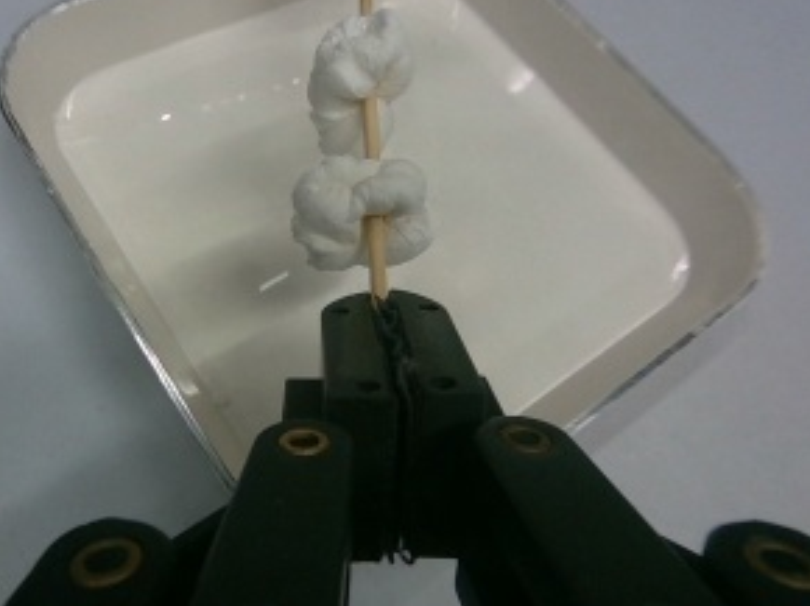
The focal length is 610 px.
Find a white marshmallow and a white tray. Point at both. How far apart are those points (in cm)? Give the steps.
White marshmallow: pixel (356, 188), depth ≈ 8.7 cm
White tray: pixel (590, 261), depth ≈ 16.1 cm
Gap across the image ≈ 6.7 cm
Depth gap = 16.1 - 8.7 = 7.4 cm
Straight-line distance = √(gap across the image² + depth gap²) = √(6.7² + 7.4²) = 10.0 cm
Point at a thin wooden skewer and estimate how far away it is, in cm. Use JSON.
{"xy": [372, 141], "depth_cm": 9.8}
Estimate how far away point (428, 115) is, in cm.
17.4
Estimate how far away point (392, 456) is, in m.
0.079
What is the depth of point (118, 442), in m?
0.128
